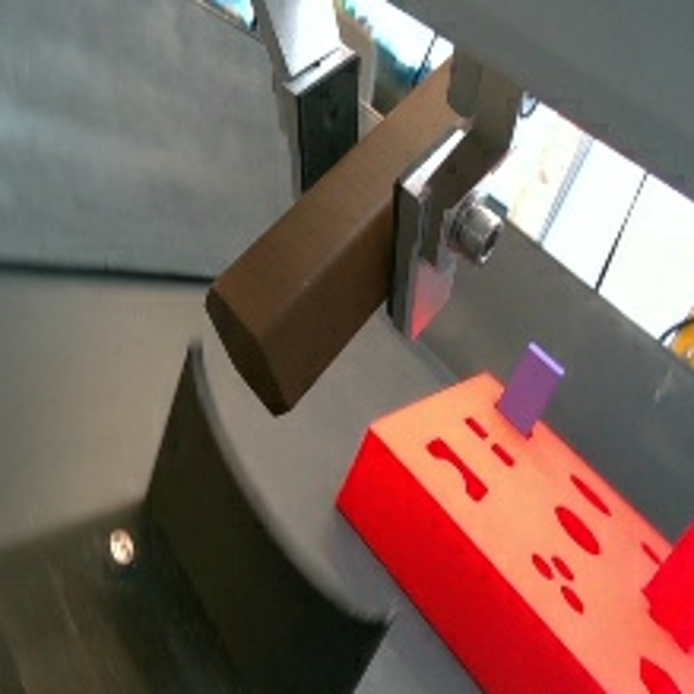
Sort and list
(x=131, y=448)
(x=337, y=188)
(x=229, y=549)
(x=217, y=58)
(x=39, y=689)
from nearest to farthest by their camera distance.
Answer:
(x=337, y=188), (x=39, y=689), (x=229, y=549), (x=131, y=448), (x=217, y=58)

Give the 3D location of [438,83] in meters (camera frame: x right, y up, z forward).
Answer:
(0.026, 0.057, 0.141)

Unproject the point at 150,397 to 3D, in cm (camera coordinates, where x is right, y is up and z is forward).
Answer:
(-11.9, -2.3, 29.9)

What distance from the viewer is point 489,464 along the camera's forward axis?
34.6 centimetres

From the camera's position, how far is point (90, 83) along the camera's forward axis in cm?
36.9

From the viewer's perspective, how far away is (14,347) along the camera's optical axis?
0.270 meters

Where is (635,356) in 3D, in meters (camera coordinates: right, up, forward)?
(0.297, -0.007, 0.506)

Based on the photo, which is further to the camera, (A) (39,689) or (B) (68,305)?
(B) (68,305)

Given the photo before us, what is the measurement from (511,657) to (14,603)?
0.231m

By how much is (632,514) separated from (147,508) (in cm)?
38.5

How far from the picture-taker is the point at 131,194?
1.260 ft

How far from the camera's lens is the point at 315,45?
13.5 centimetres

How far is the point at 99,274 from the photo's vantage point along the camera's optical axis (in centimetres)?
36.1

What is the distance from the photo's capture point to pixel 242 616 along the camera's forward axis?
199 mm

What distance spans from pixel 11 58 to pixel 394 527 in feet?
1.117

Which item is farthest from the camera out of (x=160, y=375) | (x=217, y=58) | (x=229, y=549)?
(x=217, y=58)

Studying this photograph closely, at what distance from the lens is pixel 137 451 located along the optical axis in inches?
10.40

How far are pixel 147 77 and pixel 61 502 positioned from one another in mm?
295

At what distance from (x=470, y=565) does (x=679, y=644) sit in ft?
0.491

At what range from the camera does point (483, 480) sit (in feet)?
1.066

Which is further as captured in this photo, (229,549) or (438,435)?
(438,435)

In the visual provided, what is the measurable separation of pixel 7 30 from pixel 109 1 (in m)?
0.089
